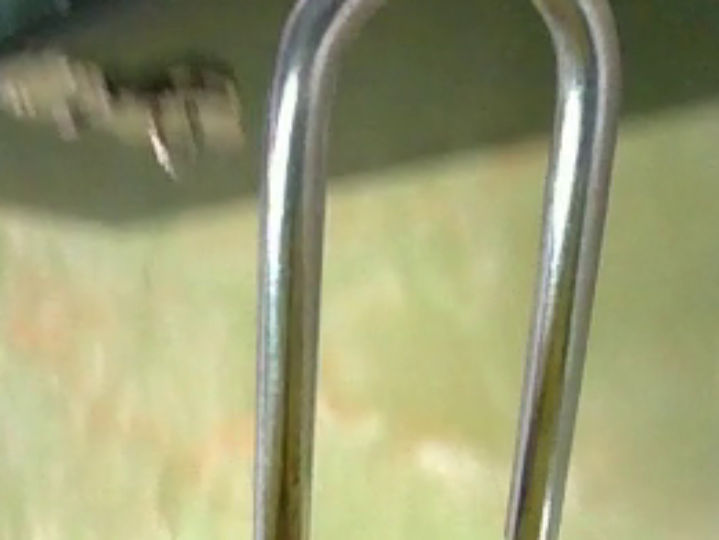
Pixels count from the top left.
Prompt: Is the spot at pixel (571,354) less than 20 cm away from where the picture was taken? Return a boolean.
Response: true

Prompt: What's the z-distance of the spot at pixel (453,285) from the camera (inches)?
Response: The camera is 7.6 in from the spot at pixel (453,285).

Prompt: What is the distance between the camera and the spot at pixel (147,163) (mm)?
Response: About 197 mm from the camera.

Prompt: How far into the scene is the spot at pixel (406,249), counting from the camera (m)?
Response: The camera is 0.203 m from the spot at pixel (406,249).

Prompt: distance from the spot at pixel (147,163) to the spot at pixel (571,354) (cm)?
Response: Somewhere around 11.8 cm.

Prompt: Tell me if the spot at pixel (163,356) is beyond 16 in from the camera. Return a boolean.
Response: false

